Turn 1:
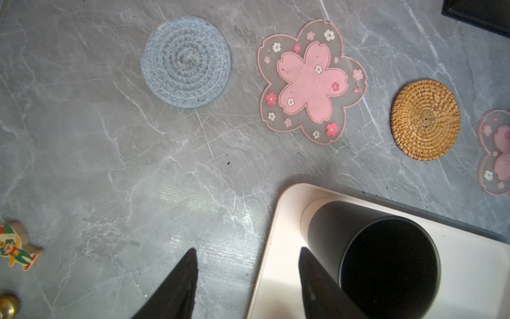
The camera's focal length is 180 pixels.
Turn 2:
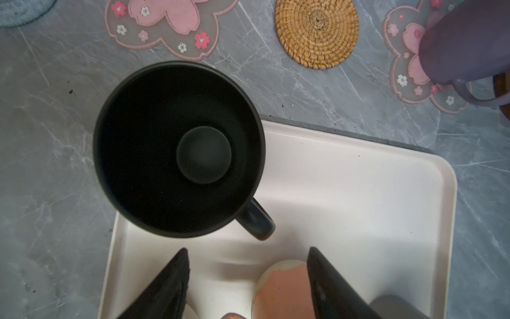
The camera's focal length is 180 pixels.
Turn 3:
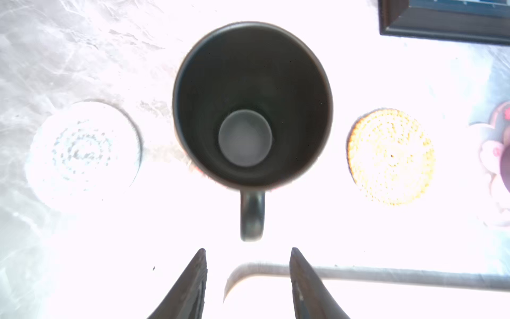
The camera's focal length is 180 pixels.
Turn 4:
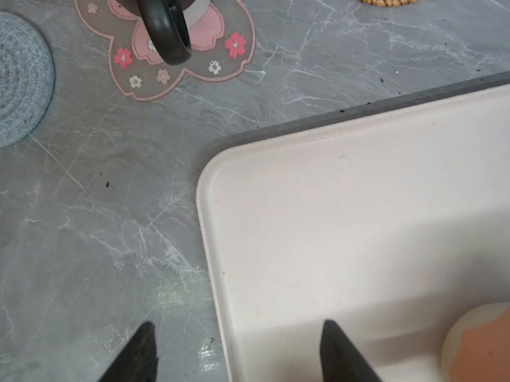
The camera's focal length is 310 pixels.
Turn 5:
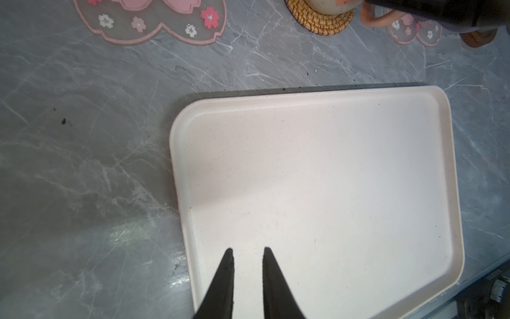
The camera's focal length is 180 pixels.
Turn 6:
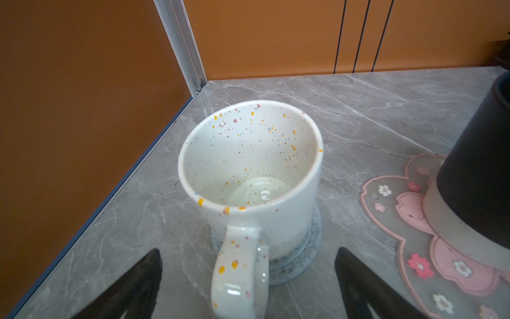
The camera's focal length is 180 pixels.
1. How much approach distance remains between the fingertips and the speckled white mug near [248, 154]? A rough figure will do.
About 0.10 meters
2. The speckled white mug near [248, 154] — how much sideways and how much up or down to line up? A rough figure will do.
0.00 meters to the right / 0.01 meters up
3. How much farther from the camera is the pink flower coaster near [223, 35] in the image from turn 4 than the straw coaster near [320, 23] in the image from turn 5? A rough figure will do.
0.04 meters
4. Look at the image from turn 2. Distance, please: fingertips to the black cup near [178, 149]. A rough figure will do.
About 0.12 meters
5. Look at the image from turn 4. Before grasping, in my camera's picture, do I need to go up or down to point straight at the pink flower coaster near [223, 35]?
Up
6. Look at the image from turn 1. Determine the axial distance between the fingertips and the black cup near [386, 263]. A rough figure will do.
About 0.06 meters
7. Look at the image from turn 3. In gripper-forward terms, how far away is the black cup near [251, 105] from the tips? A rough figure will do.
About 0.12 meters
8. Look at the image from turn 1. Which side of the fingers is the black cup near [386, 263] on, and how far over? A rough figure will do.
0.15 meters to the right
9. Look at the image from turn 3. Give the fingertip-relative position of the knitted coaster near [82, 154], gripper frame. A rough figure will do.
0.17 meters to the left / 0.01 meters up / 0.10 meters forward
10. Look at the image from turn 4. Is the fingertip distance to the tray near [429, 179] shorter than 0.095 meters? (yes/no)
No
